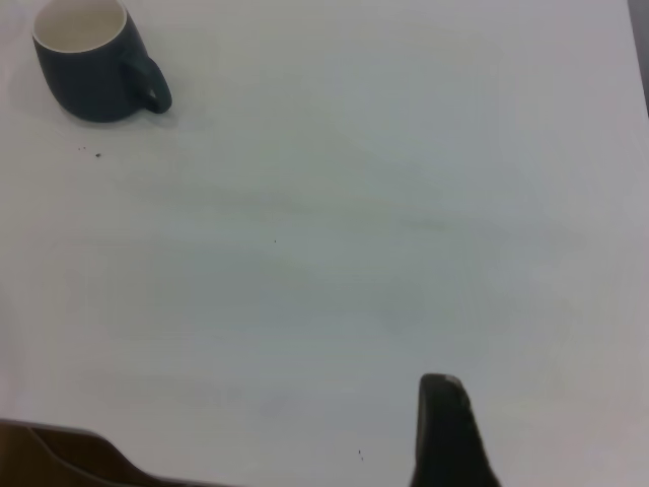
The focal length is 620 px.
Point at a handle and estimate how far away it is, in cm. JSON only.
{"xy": [156, 98], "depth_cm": 56.3}
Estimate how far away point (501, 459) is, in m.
0.442
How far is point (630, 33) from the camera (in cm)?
65.4
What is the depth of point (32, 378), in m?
0.466
